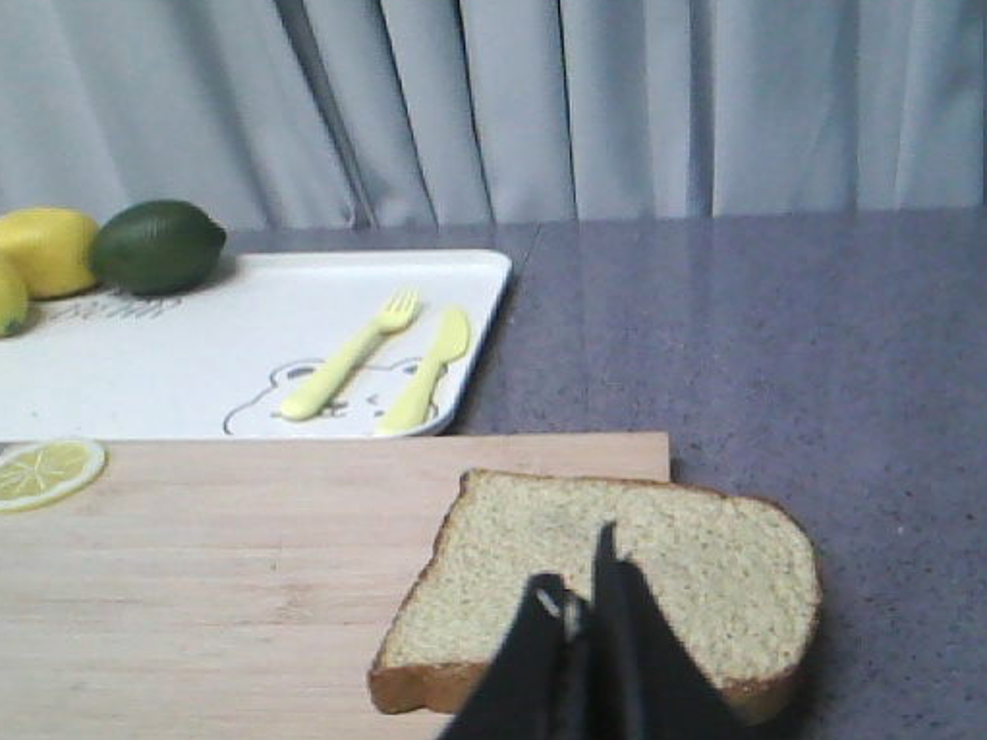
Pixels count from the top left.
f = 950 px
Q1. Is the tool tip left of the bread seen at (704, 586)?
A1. Yes.

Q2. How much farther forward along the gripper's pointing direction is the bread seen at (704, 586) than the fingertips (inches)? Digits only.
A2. 7.4

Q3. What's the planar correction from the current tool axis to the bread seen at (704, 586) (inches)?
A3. right by 1.7, down by 4.4

